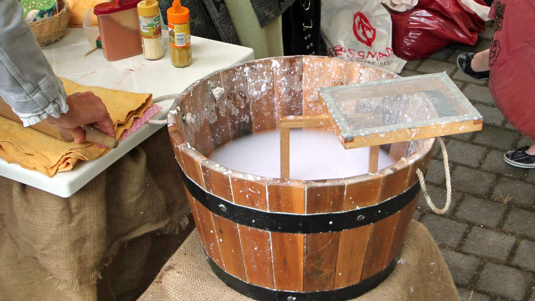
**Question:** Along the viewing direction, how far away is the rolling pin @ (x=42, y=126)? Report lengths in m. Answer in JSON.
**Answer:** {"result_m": 1.79}

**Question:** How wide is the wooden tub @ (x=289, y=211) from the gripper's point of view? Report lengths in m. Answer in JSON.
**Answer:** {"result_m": 0.51}

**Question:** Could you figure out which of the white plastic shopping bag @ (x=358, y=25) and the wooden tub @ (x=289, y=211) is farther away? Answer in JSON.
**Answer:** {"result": "white plastic shopping bag"}

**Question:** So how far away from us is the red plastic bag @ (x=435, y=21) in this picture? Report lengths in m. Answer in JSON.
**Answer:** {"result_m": 3.67}

